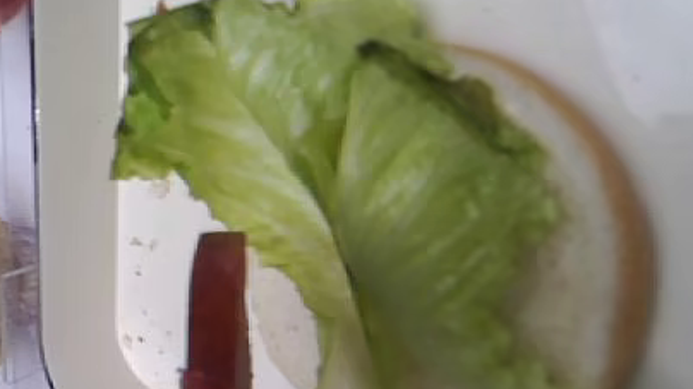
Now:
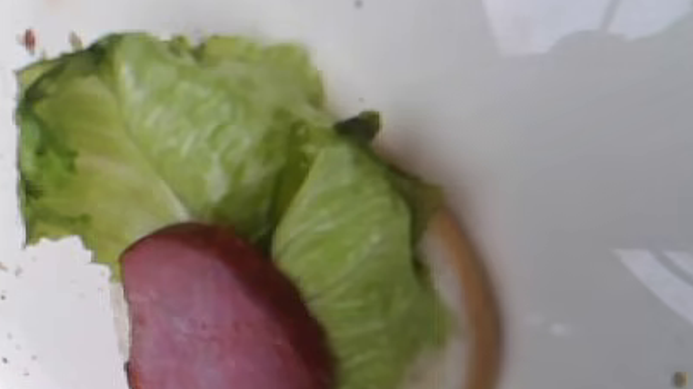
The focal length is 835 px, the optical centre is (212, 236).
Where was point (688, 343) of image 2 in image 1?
out of view
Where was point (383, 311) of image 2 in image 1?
[519, 203]
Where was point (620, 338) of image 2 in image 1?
out of view
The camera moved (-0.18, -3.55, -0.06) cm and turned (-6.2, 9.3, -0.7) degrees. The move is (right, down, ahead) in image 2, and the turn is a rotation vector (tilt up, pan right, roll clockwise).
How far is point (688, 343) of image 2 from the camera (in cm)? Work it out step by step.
Match in image 1: out of view, so can't triangulate
Depth by eye ≈ 15.0 cm
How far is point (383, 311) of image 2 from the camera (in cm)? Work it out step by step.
Match in image 1: (519, 203)
Lens distortion: small
Corrected for the turn = (519, 203) rotated by (6.2, -9.3, 0.7) degrees = (376, 118)
Shift in y = 118 - 311 = -193 px
Pixels from centre = 118 - 236 = -118 px
Depth = (focal length · move down - pixels from centre · move ahead) / shift = (835 · (-3.55) - (-118) · (-0.06)) / (-193) = (-2964.25 - 7.08) / (-193) = -2971.33 / (-193) = 15.4 cm
